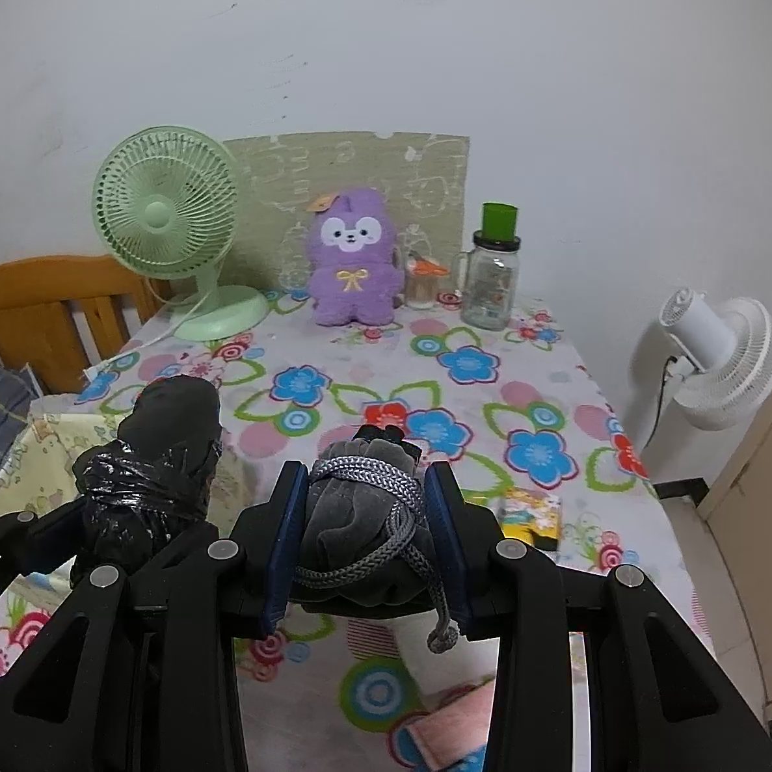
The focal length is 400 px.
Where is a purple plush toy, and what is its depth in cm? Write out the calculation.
Position in the image: (356, 279)
Edge pixels: (308, 257), (393, 255)
Apparent size = sqrt((393 - 308)**2 + (257 - 255)**2) = 85 px
True size ~ 13.0 cm
Depth = focal length * true size / apparent size = 400 * 13.0 / 85 = 61.2 cm
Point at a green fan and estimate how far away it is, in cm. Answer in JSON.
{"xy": [168, 186], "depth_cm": 41.3}
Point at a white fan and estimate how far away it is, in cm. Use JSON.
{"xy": [710, 371], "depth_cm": 55.2}
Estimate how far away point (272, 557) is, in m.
0.078
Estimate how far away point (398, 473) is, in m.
0.113
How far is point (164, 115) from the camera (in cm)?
53.7
